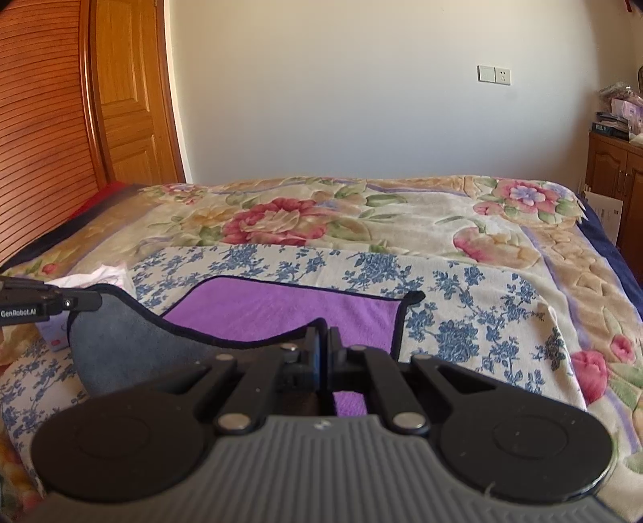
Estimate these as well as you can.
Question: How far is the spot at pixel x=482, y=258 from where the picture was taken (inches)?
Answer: It's about 17.4 inches away.

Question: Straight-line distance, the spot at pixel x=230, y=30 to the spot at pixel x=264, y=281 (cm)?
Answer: About 174.9 centimetres.

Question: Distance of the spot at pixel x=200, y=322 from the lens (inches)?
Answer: It's 13.1 inches away.

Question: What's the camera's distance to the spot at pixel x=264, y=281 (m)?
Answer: Its depth is about 0.408 metres.

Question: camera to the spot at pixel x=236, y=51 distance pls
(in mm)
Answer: I'd say 1386 millimetres.

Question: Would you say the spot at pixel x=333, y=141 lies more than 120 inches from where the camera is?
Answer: No.

